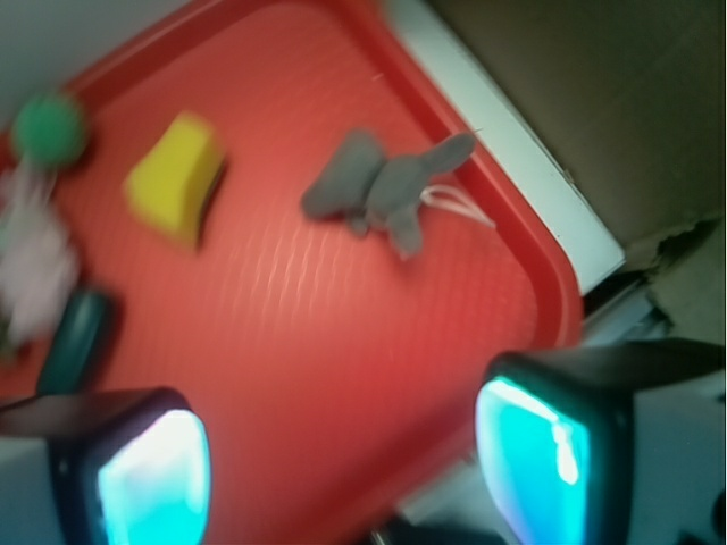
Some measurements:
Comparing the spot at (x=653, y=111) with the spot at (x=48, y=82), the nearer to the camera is the spot at (x=653, y=111).
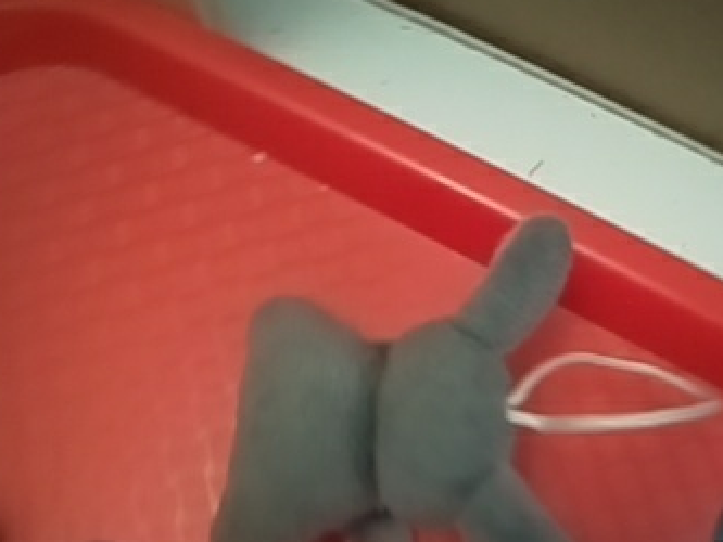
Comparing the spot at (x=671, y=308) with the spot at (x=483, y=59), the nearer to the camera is the spot at (x=671, y=308).
